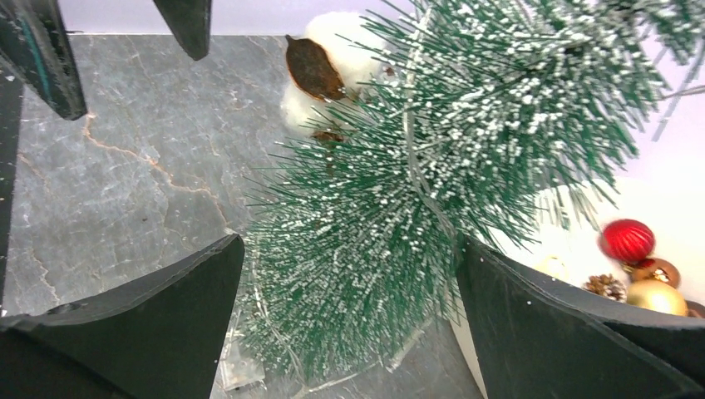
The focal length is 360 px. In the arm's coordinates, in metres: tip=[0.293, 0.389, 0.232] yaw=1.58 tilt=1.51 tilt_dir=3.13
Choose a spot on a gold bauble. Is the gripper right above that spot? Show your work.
Gold bauble: at (652, 295)
Going straight down, the gripper lands at: (348, 242)
Offset right in the picture ≈ 0.407 m
Offset up in the picture ≈ 0.075 m (measured in the arm's xy plane; from this camera angle, the point appears below the landing spot)
Picture right, in the arm's axes = (cos(yaw), sin(yaw)) = (cos(1.58), sin(1.58)) = (-0.009, 1.000)
Picture up, in the arm's axes = (-sin(yaw), cos(yaw)) = (-1.000, -0.009)
Move = offset right * picture right + offset up * picture up = 0.407 * (-0.009, 1.000) + 0.075 * (-1.000, -0.009) = (-0.079, 0.406) m
Target = tip + move = (0.293, 0.389) + (-0.079, 0.406) = (0.214, 0.795) m
Distance to move = sqrt((-0.079)^2 + 0.406^2) = 0.414 m
Lined up (within 0.02 m)? 0.414 >= 0.02, so no
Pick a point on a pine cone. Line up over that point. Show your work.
Pine cone: at (603, 284)
Going straight down, the gripper lands at: (348, 242)
Offset right in the picture ≈ 0.359 m
Offset up in the picture ≈ 0.089 m (measured in the arm's xy plane; from this camera angle, the point appears below the landing spot)
Picture right, in the arm's axes = (cos(yaw), sin(yaw)) = (cos(1.58), sin(1.58)) = (-0.009, 1.000)
Picture up, in the arm's axes = (-sin(yaw), cos(yaw)) = (-1.000, -0.009)
Move = offset right * picture right + offset up * picture up = 0.359 * (-0.009, 1.000) + 0.089 * (-1.000, -0.009) = (-0.092, 0.358) m
Target = tip + move = (0.293, 0.389) + (-0.092, 0.358) = (0.201, 0.747) m
Distance to move = sqrt((-0.092)^2 + 0.358^2) = 0.370 m
Lined up before moving (within 0.02 m)? 0.370 >= 0.02, so no
